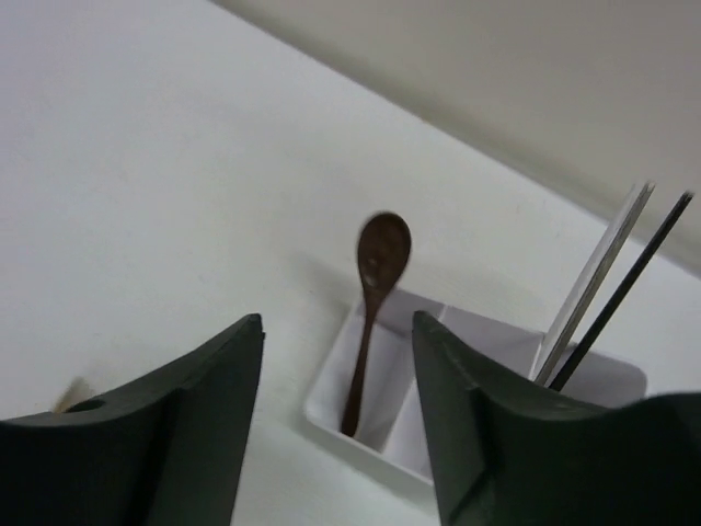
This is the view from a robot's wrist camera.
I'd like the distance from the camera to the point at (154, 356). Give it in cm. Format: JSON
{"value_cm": 30.7}

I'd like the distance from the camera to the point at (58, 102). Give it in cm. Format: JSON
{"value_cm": 36.5}

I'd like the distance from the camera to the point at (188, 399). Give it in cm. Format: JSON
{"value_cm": 8.3}

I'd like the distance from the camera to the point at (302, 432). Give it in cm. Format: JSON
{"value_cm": 30.4}

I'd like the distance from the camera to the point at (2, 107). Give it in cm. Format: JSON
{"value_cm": 35.6}

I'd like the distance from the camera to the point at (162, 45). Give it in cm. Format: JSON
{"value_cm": 40.0}

